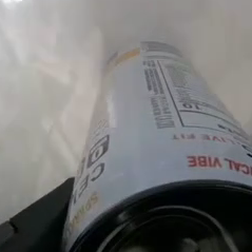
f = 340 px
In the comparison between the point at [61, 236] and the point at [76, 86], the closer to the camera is the point at [61, 236].
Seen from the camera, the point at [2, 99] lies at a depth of 0.215 meters.
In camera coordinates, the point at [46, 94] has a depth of 0.216 meters.
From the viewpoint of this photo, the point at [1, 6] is 0.193 meters away.
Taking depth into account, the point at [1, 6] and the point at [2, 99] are 0.055 meters apart.
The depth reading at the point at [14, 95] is 0.215 meters.
